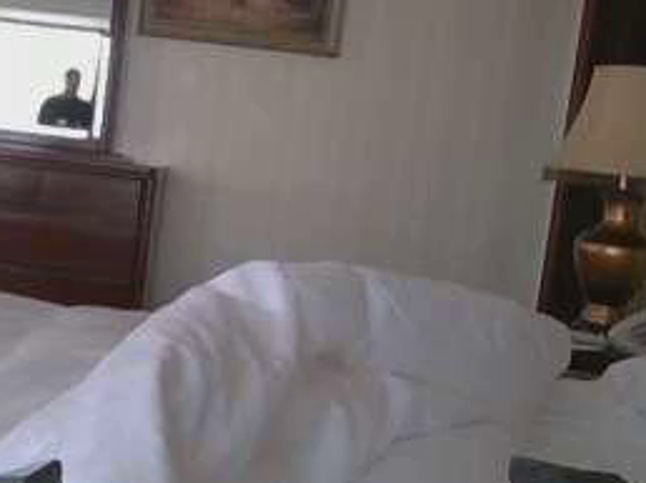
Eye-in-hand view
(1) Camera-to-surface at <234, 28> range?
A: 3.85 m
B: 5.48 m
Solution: A
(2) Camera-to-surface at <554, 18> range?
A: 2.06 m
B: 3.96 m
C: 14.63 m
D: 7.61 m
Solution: B
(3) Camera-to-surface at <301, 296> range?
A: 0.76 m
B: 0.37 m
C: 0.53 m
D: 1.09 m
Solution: A
